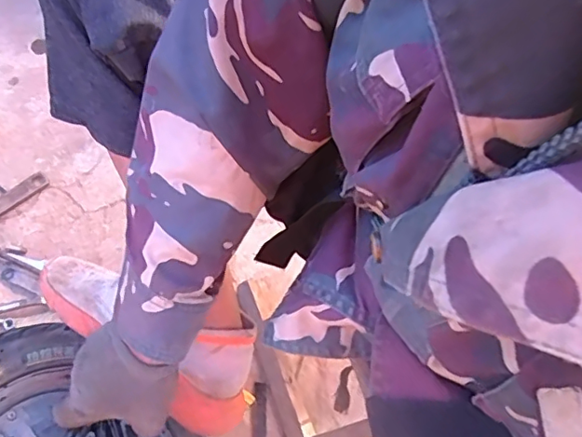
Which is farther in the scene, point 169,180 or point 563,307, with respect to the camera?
point 169,180

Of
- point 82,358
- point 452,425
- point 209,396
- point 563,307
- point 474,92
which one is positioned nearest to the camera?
point 563,307

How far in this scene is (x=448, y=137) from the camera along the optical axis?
0.648ft

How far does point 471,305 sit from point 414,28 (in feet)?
0.39

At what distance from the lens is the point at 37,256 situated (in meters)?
0.76

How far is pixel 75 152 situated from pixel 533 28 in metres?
0.83

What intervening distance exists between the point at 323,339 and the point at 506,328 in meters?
0.27

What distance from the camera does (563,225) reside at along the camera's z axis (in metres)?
0.14

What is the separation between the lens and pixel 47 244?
30.50 inches

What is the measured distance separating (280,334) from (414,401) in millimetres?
105

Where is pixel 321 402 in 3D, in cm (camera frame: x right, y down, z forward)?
(3.5, 25.3, 77.9)

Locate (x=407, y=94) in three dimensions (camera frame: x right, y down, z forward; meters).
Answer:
(0.043, -0.048, 0.224)

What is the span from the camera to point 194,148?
369mm

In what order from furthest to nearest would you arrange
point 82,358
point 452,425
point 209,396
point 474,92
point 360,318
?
1. point 209,396
2. point 82,358
3. point 360,318
4. point 452,425
5. point 474,92

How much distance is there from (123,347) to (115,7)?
0.876ft

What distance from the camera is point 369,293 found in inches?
15.08

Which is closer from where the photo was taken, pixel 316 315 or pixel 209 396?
pixel 316 315

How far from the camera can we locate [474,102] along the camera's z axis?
0.16m

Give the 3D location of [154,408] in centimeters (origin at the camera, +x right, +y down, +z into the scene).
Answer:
(-11.5, 15.9, 44.3)

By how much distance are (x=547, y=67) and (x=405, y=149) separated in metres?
0.06

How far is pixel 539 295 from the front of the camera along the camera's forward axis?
139 mm

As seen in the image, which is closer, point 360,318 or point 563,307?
point 563,307

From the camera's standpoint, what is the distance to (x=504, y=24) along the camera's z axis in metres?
0.15
